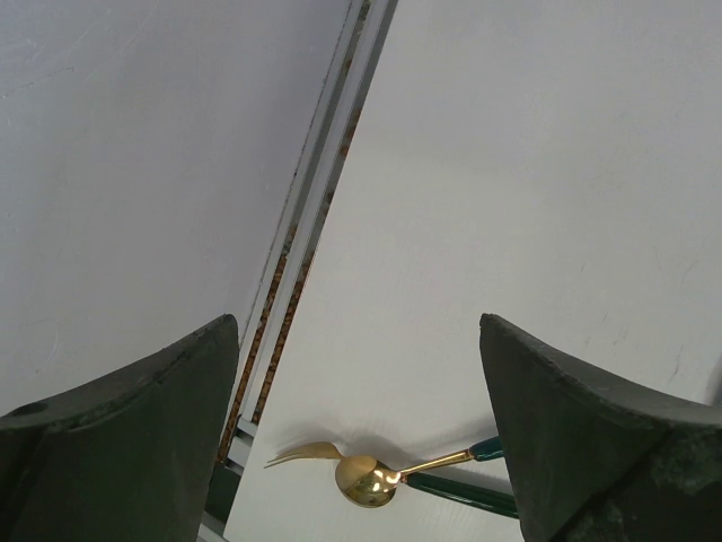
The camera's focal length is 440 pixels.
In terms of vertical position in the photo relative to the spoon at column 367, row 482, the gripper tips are further up.
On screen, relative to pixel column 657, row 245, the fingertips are lower.
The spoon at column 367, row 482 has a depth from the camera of 31.2 cm.
